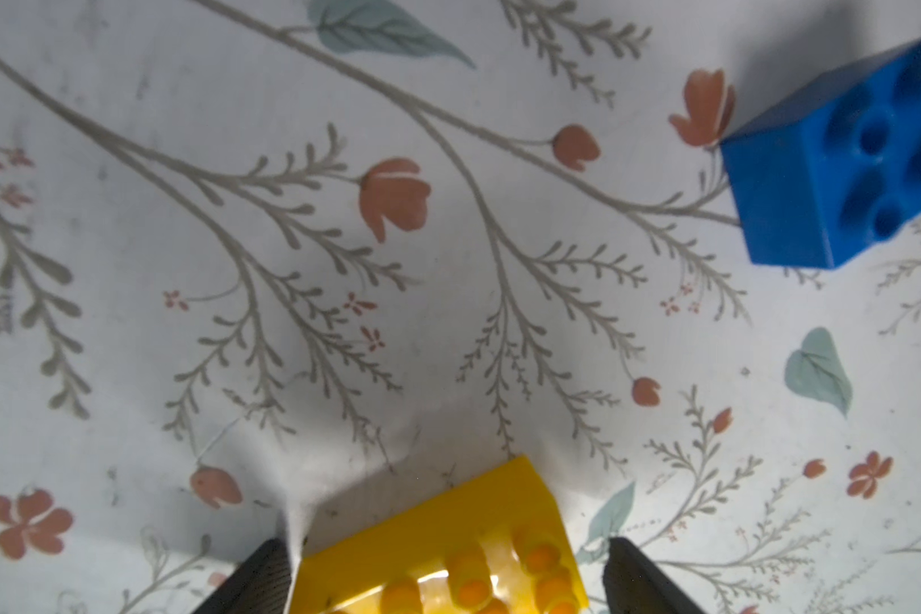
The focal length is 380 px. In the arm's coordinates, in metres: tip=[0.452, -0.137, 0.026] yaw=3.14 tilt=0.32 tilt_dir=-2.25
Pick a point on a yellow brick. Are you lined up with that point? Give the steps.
Yellow brick: at (432, 581)
Where the gripper would land: (443, 556)
Error right in the picture ≈ -0.004 m
Error up in the picture ≈ 0.004 m
Picture right, in the arm's axes = (cos(yaw), sin(yaw)) = (cos(3.14), sin(3.14)) = (-1.000, 0.002)
Picture up, in the arm's axes = (-sin(yaw), cos(yaw)) = (-0.002, -1.000)
Move = error right * picture right + error up * picture up = -0.004 * (-1.000, 0.002) + 0.004 * (-0.002, -1.000) = (0.004, -0.004) m
Target = tip + move = (0.452, -0.137) + (0.004, -0.004) = (0.456, -0.141) m
Distance to move = sqrt(0.004^2 + (-0.004)^2) = 0.006 m
Lined up (within 0.02 m)? 0.006 < 0.02, so yes
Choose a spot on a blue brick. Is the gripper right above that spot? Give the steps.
Blue brick: at (820, 194)
Where the gripper would land: (443, 556)
Error right in the picture ≈ 0.076 m
Error up in the picture ≈ 0.080 m
Picture right, in the arm's axes = (cos(yaw), sin(yaw)) = (cos(3.14), sin(3.14)) = (-1.000, 0.002)
Picture up, in the arm's axes = (-sin(yaw), cos(yaw)) = (-0.002, -1.000)
Move = error right * picture right + error up * picture up = 0.076 * (-1.000, 0.002) + 0.080 * (-0.002, -1.000) = (-0.076, -0.080) m
Target = tip + move = (0.452, -0.137) + (-0.076, -0.080) = (0.376, -0.217) m
Distance to move = sqrt((-0.076)^2 + (-0.080)^2) = 0.110 m
Lined up (within 0.02 m)? 0.110 >= 0.02, so no
